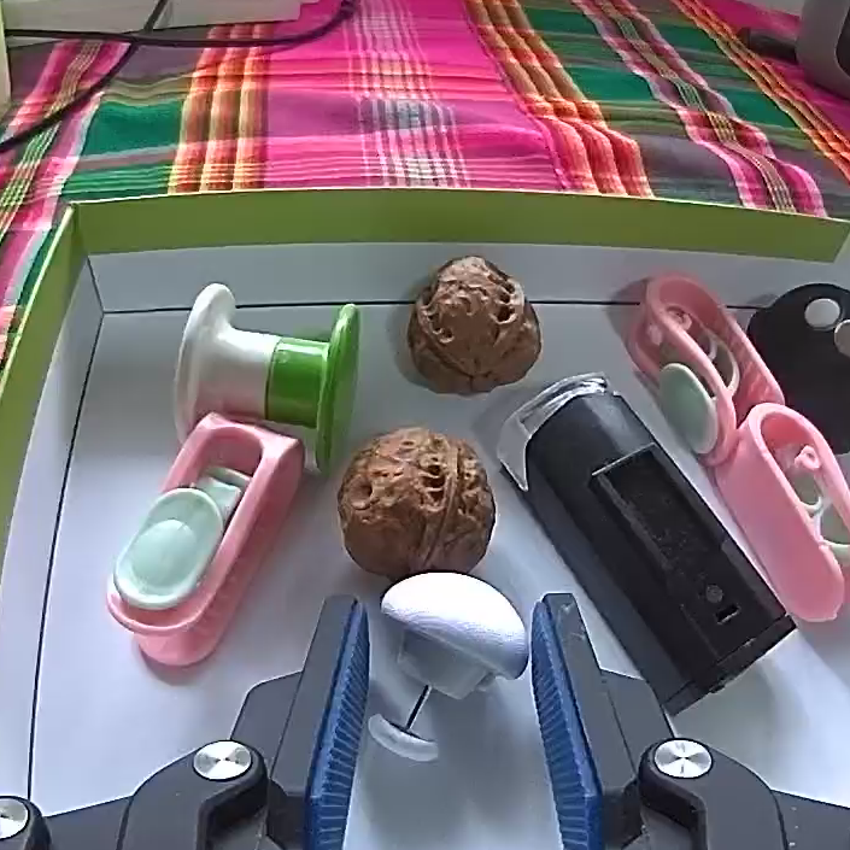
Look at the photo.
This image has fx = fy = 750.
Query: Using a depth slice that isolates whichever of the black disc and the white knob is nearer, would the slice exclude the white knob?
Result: no
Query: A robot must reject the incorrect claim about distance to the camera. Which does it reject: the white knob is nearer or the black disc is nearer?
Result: the black disc is nearer
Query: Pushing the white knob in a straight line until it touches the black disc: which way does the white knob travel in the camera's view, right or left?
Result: right
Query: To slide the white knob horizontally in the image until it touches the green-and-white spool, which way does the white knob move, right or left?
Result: left
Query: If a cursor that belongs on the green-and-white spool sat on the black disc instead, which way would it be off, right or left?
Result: right
